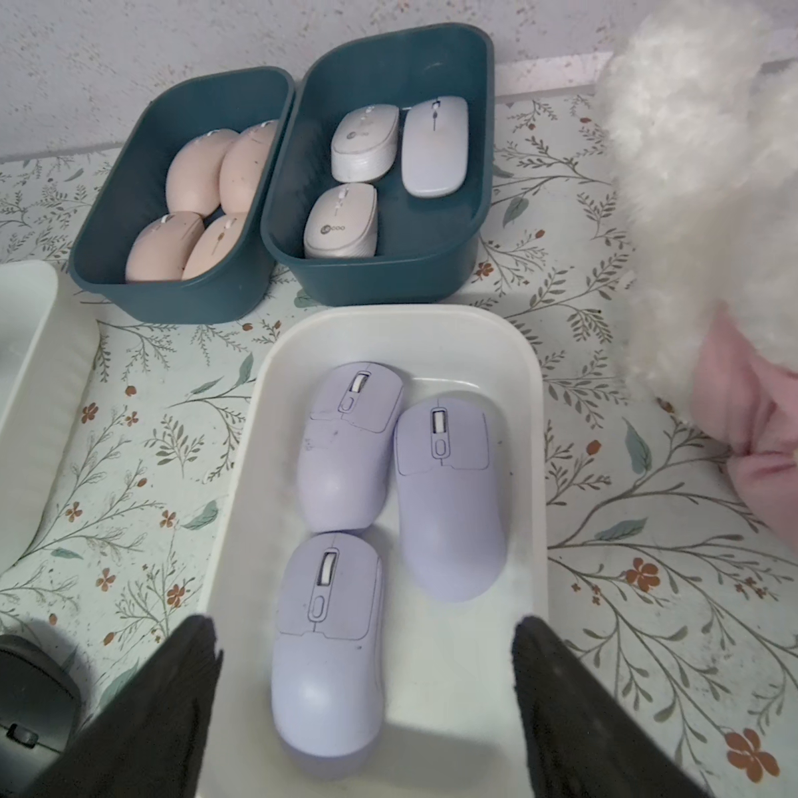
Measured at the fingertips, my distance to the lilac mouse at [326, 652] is 14.8 centimeters.
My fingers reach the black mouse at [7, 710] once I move 21.0 centimeters to the left, 18.5 centimeters down and 9.2 centimeters forward.
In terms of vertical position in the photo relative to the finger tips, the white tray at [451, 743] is further down.
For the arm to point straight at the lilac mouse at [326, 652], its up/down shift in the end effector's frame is 12.1 centimeters down.
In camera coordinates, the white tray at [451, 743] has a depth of 22.9 centimeters.
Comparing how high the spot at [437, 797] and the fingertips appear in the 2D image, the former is lower.
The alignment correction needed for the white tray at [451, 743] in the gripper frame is 4.4 centimeters to the right and 16.5 centimeters down.
